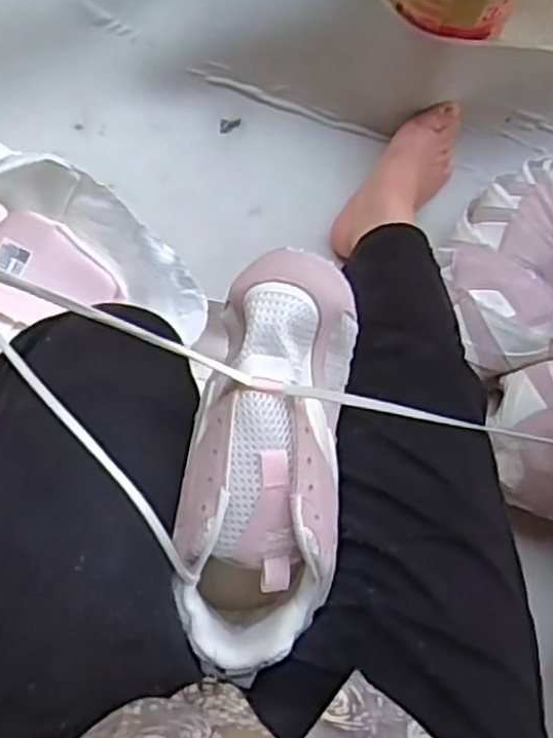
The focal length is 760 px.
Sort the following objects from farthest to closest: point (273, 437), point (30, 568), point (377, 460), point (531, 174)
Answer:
point (531, 174)
point (377, 460)
point (273, 437)
point (30, 568)

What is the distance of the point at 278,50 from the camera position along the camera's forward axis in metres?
0.86

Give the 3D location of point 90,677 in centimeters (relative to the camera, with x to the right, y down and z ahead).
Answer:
(-9.1, 15.2, 36.6)

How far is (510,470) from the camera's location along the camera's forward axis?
71.1 centimetres

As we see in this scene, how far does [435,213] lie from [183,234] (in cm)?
29.3

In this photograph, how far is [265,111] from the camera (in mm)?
885

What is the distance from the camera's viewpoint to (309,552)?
42.0cm

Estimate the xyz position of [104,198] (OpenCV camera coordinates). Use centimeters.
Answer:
(-14.0, -13.8, 62.1)

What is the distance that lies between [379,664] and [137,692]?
13.0 cm

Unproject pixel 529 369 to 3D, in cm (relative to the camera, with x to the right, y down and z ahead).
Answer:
(24.0, 0.1, 71.9)

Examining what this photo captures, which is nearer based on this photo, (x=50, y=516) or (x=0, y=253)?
(x=50, y=516)

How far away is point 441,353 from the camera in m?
0.52

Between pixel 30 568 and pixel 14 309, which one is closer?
pixel 30 568

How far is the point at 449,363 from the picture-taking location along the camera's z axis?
0.52 meters

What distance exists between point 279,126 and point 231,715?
698 millimetres

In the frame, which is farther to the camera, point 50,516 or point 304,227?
point 304,227

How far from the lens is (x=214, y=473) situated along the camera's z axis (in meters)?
0.42

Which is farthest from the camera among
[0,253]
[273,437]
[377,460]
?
[0,253]

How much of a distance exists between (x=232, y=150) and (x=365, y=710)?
0.68 metres

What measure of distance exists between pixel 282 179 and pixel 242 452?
0.52 metres

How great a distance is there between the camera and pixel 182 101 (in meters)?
0.87

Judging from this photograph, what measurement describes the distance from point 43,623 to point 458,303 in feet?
1.60

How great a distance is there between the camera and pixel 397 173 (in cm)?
81.0
